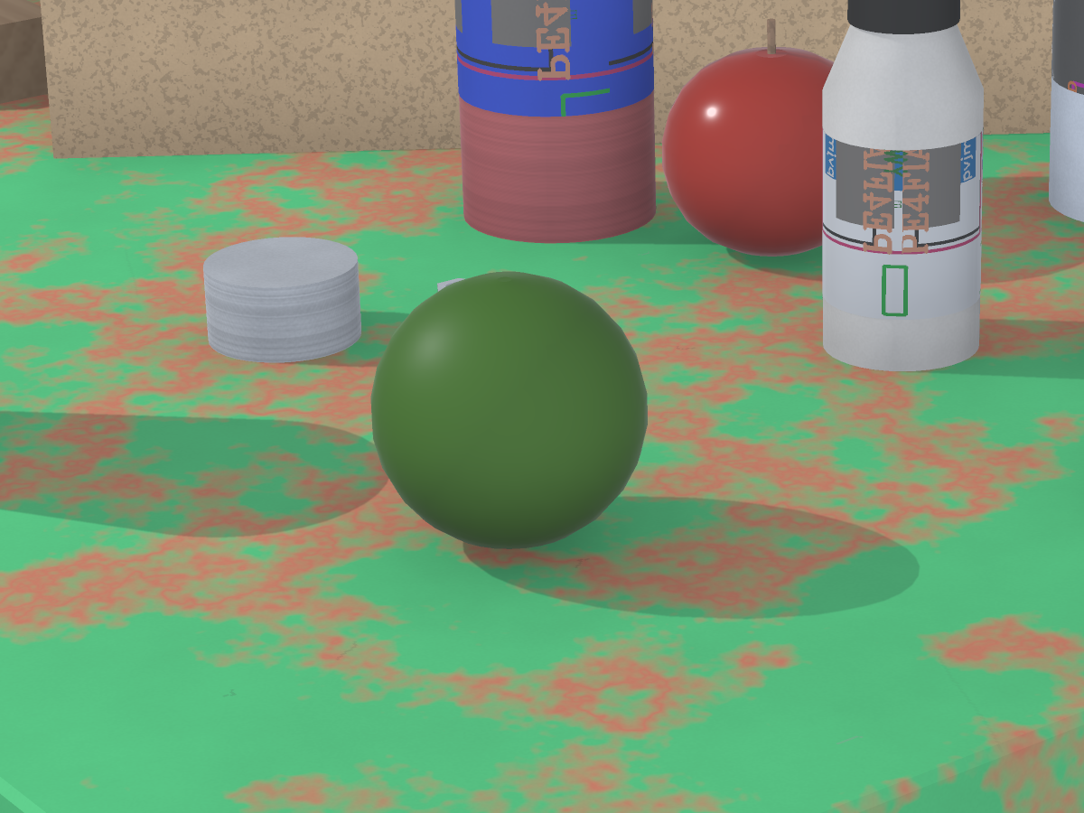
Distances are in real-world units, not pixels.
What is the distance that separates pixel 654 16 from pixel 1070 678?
0.417 m

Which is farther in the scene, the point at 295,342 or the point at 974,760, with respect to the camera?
the point at 295,342

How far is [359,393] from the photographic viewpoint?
943mm

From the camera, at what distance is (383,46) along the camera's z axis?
44.74 inches

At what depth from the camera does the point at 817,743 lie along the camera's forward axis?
0.743 meters

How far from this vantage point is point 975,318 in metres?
0.953

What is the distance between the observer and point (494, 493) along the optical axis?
0.810 metres

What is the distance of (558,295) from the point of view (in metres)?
0.822

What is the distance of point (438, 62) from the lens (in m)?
1.138

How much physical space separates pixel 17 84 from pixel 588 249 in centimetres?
26.6

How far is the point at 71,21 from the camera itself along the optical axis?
1.134 meters

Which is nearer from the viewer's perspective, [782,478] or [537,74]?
[782,478]

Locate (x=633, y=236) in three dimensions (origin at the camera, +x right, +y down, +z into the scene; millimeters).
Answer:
(28, -52, 1060)

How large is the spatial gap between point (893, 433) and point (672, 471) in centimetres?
6.2

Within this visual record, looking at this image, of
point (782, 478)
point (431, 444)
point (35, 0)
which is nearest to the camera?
point (431, 444)

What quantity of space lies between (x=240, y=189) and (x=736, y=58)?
0.182 meters

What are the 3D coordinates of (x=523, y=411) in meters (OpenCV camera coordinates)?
(-0.004, 0.001, 0.804)
